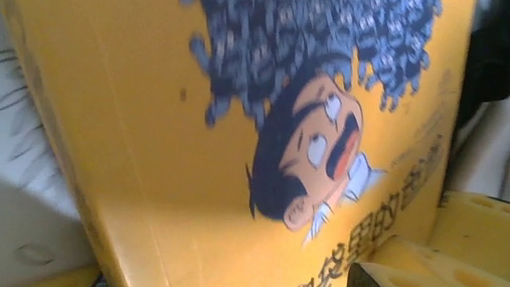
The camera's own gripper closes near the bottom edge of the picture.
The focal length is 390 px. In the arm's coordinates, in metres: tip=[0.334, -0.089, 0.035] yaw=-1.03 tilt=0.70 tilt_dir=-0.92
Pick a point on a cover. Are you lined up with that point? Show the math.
Cover: at (236, 148)
Spot straight below the gripper: (232, 277)
Gap right in the image: about 0.003 m
Gap up in the image: about 0.033 m
Image right, in the arm's axes = (cos(yaw), sin(yaw)) = (cos(-1.03), sin(-1.03)) = (0.515, -0.857)
Image up, in the arm's axes = (-sin(yaw), cos(yaw)) = (0.857, 0.515)
Move = gap right * image right + gap up * image up = 0.003 * (0.515, -0.857) + 0.033 * (0.857, 0.515) = (0.030, 0.014) m
Target = tip + move = (0.334, -0.089) + (0.030, 0.014) = (0.364, -0.075) m
Length of the move = sqrt(0.030^2 + 0.014^2) = 0.033 m
Lined up (within 0.02 m)? 0.033 >= 0.02, so no
